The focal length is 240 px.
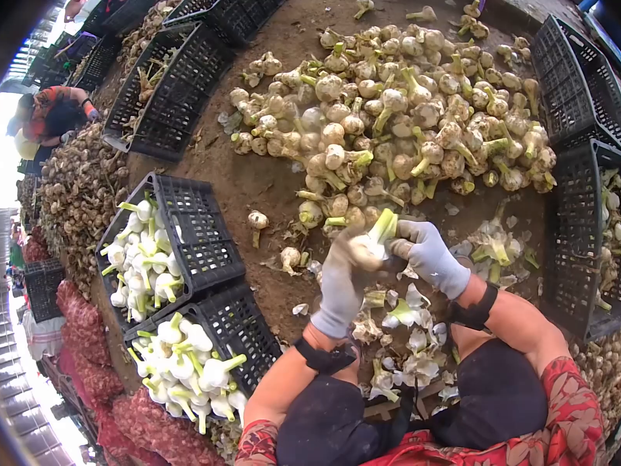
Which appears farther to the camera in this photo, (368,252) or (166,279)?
(166,279)

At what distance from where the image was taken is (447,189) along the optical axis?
1.602 ft

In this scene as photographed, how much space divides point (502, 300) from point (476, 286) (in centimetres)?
5.0

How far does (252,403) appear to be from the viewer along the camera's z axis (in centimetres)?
29.4

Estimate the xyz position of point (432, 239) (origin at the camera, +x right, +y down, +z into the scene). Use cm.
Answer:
(16.4, 0.7, 29.4)

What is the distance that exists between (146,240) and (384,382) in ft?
2.329

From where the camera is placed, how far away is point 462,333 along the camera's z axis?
376 millimetres

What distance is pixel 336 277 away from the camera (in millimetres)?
321

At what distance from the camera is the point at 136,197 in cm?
47.3

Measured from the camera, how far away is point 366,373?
1.848 ft

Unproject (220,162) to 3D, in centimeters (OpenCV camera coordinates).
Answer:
(-27.1, -21.2, 66.0)

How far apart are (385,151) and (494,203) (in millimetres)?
313

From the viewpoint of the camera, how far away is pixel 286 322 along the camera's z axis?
24.45 inches

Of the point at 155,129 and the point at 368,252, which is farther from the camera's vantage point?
the point at 155,129

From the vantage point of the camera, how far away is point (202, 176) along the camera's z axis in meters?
0.674

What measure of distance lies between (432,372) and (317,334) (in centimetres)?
39.4

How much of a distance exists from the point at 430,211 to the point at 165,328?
0.653m

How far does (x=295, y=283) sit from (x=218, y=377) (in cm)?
30.5

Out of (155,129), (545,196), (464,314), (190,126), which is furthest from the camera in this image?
(190,126)

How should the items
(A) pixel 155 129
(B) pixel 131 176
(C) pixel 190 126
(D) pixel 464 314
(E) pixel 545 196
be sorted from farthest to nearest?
(B) pixel 131 176 → (C) pixel 190 126 → (A) pixel 155 129 → (E) pixel 545 196 → (D) pixel 464 314

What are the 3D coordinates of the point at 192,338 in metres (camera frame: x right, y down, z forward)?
(-0.248, 0.211, 0.414)

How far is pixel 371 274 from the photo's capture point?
1.107 feet

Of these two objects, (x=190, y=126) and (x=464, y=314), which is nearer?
(x=464, y=314)
